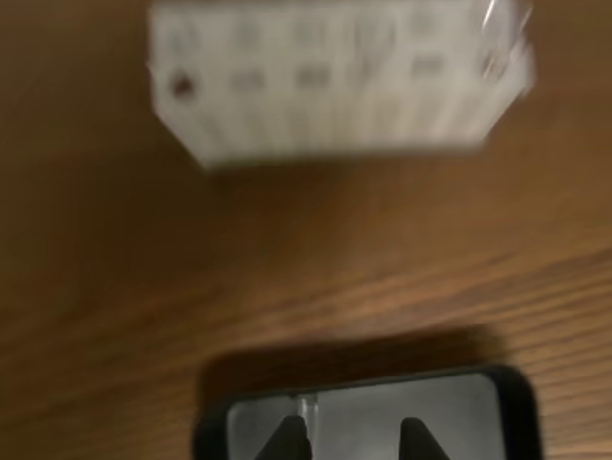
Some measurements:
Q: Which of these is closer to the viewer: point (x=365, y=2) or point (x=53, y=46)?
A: Point (x=365, y=2) is closer.
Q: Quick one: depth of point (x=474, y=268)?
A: Looks like 32.9cm.
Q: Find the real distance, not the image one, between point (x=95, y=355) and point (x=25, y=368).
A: They're about 4.3cm apart.
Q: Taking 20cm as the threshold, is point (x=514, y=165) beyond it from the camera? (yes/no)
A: Yes
